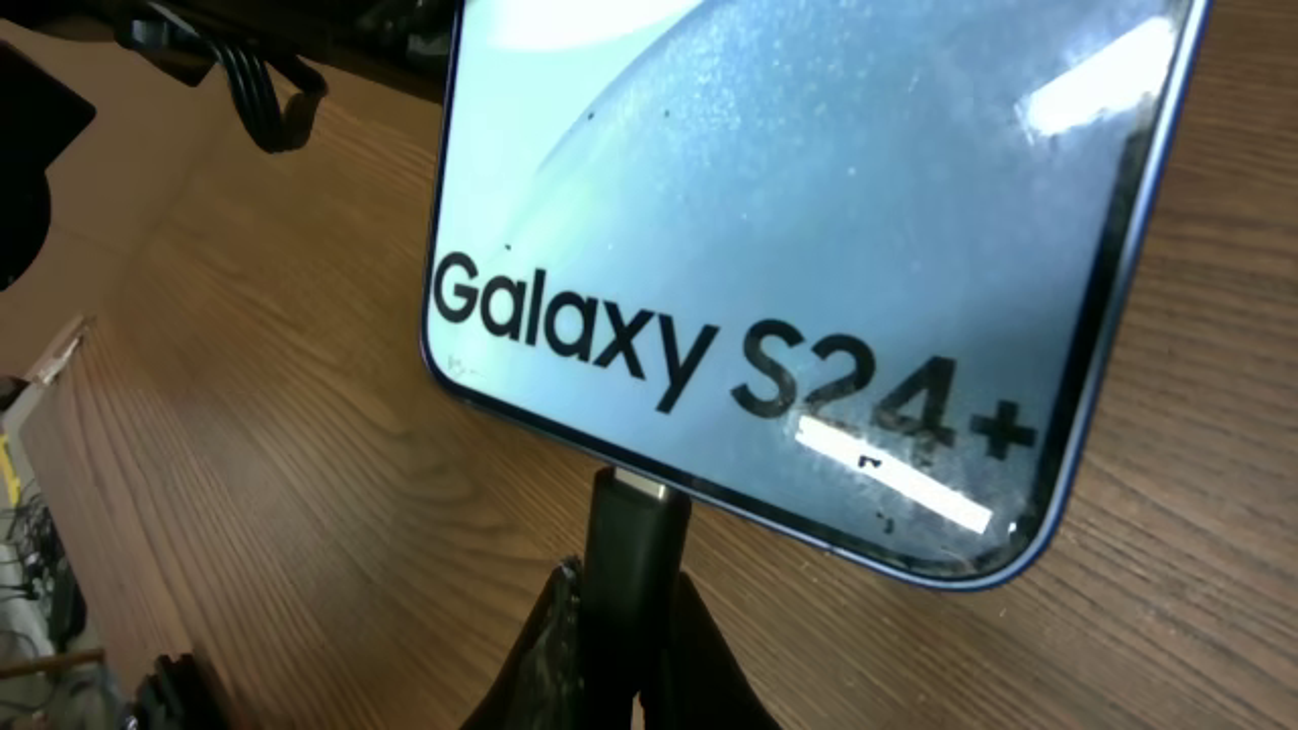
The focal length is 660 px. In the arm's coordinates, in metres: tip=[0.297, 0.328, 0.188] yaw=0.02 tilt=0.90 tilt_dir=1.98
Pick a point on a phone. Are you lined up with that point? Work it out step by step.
Phone: pixel (791, 205)
Going straight down, the gripper lands at: (642, 603)
Gap right in the image ≈ 0.034 m
Gap up in the image ≈ 0.033 m
Image right, in the arm's axes = (cos(yaw), sin(yaw)) = (cos(0.02), sin(0.02)) = (1.000, 0.020)
Image up, in the arm's axes = (-sin(yaw), cos(yaw)) = (-0.020, 1.000)
Move = gap right × image right + gap up × image up = 0.034 × (1.000, 0.020) + 0.033 × (-0.020, 1.000) = (0.033, 0.034) m
New position = tip + move = (0.297, 0.328) + (0.033, 0.034) = (0.330, 0.362) m
Distance to move = √(0.033² + 0.034²) = 0.047 m
Lined up (within 0.02 m)? 0.047 ≥ 0.02, so no
